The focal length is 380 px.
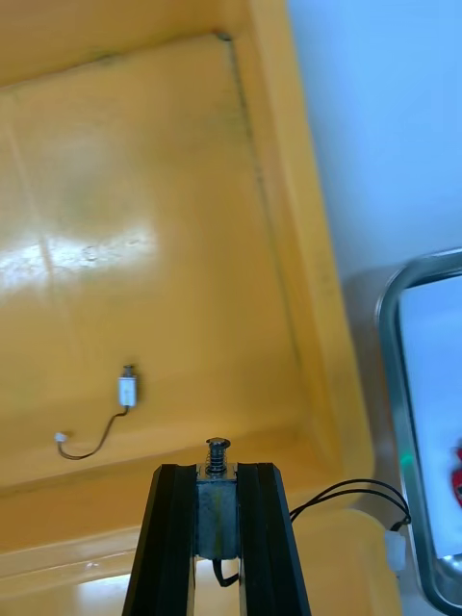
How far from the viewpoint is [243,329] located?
0.860ft

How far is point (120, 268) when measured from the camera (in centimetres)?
25.6

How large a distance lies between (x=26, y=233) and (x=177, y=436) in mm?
176

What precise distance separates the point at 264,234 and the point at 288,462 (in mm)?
147

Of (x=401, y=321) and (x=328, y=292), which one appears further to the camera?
(x=401, y=321)

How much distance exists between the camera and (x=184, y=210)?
0.251 m

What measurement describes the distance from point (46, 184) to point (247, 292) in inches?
5.98

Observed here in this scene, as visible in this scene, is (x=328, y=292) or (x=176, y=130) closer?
(x=328, y=292)

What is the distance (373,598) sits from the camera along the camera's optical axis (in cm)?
21.8

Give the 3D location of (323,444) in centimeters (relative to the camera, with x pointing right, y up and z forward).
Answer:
(6.5, -9.2, 23.9)

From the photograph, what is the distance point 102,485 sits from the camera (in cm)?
25.9

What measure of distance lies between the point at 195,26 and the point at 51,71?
3.77 inches

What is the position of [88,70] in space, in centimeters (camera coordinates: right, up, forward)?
(-8.5, 14.6, 23.9)

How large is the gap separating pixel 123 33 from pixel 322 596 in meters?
0.419

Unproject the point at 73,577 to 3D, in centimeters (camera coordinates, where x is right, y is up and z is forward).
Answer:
(-8.7, -16.3, 21.9)

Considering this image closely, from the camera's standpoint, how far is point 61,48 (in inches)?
8.76

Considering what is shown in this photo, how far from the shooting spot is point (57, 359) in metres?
0.266

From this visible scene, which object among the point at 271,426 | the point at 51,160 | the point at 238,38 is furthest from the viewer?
the point at 271,426

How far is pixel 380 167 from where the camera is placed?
0.247 metres

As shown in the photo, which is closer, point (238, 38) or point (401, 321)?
point (238, 38)

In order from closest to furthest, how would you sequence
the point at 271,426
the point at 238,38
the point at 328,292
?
the point at 328,292
the point at 238,38
the point at 271,426

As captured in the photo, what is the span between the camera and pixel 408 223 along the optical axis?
25.2cm

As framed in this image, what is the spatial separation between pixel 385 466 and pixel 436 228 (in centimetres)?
17.4
